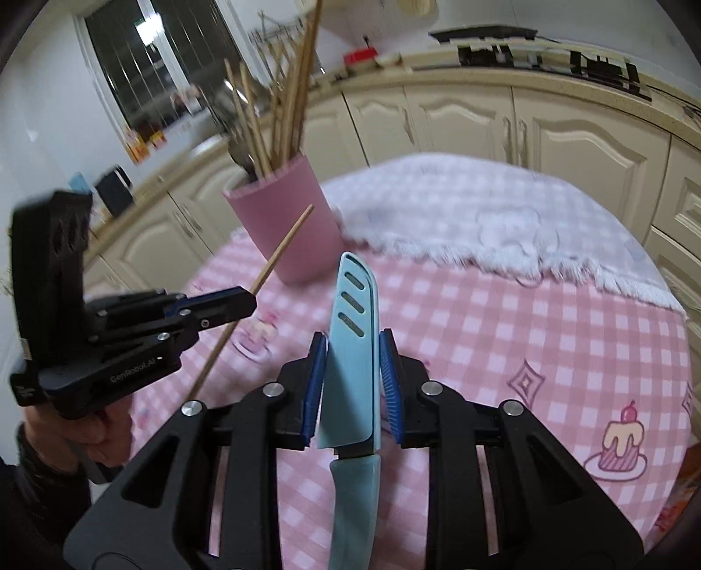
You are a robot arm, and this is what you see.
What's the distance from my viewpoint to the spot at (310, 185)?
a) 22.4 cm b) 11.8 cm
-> a) 22.4 cm
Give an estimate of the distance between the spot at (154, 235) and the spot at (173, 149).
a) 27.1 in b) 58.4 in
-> a) 27.1 in
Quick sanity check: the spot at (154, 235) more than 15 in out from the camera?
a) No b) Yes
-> b) Yes
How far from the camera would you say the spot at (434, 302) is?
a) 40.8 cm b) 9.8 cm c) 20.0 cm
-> c) 20.0 cm
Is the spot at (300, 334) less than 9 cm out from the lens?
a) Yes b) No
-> b) No
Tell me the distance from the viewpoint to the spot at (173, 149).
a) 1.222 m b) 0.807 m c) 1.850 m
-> a) 1.222 m
